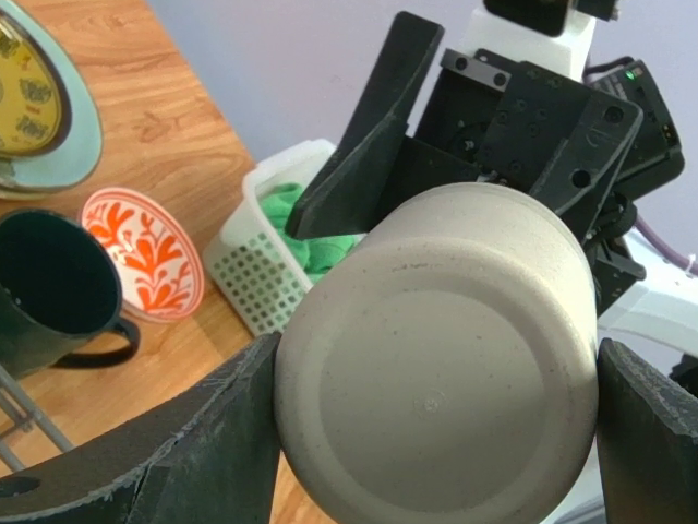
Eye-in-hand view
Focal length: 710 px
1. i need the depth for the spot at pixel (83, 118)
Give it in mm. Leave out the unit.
626
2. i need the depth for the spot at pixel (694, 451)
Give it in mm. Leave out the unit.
83
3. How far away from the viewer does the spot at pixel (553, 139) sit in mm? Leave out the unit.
300
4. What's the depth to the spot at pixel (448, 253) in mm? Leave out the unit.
123
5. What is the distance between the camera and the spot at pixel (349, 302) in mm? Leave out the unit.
127
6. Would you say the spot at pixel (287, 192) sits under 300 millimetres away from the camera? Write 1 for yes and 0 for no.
0
